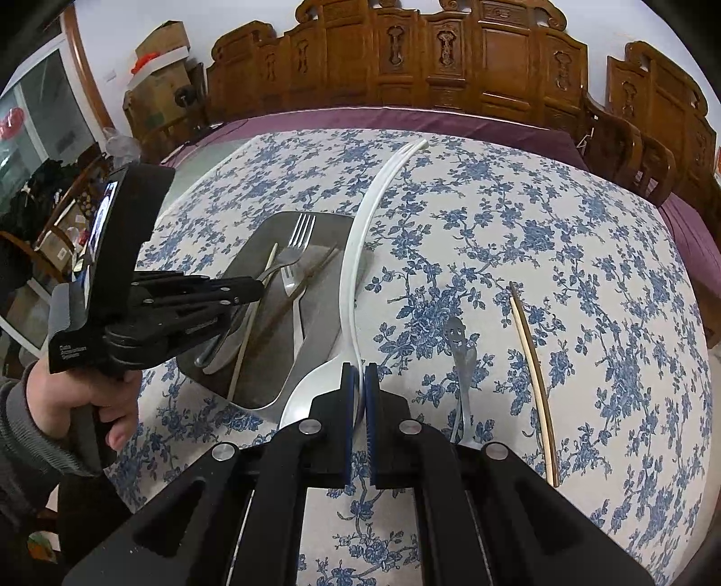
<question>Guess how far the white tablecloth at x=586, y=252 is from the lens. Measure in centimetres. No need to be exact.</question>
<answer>Somewhere near 27 centimeters.</answer>
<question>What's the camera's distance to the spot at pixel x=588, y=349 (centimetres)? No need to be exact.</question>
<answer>The depth is 21 centimeters.</answer>
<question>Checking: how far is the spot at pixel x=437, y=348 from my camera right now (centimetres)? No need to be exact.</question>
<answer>Close to 24 centimeters.</answer>
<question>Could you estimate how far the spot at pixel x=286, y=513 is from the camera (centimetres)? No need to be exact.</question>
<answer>Around 5 centimeters.</answer>
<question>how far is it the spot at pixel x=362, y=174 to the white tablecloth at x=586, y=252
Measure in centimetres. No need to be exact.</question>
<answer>~37 centimeters</answer>
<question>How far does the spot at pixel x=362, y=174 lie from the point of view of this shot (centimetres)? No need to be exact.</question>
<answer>I'd estimate 43 centimeters.</answer>
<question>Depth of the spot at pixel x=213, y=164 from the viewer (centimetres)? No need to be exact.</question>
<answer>Its depth is about 61 centimeters.</answer>
